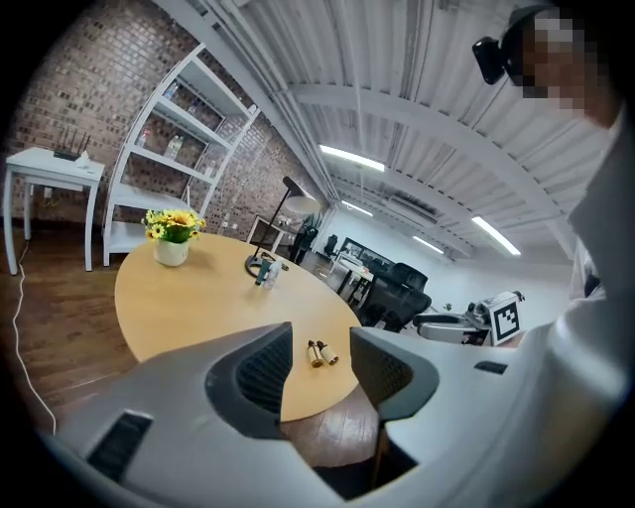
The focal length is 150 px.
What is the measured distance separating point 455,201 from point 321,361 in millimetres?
3923

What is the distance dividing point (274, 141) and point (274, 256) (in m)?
2.648

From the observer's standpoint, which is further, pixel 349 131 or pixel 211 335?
pixel 349 131

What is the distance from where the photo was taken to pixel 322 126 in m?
2.591

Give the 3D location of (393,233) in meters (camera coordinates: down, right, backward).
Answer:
(-0.593, 2.586, -5.018)

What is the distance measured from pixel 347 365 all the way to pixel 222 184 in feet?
9.059

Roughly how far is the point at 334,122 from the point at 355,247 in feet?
12.746

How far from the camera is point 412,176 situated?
2.765 meters

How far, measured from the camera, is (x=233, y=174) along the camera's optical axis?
83.99 inches

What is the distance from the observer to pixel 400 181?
9.451ft

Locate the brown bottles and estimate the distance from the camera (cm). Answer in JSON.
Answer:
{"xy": [317, 351], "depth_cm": 36.0}

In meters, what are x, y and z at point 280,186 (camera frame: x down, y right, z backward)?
(-1.543, -0.971, -3.360)

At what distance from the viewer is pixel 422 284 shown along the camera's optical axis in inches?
42.94

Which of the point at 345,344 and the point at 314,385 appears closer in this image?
the point at 314,385

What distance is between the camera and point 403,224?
4.880 meters

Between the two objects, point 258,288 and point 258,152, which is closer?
point 258,288

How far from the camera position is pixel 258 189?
2.809 m

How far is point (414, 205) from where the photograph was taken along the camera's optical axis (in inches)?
140.45
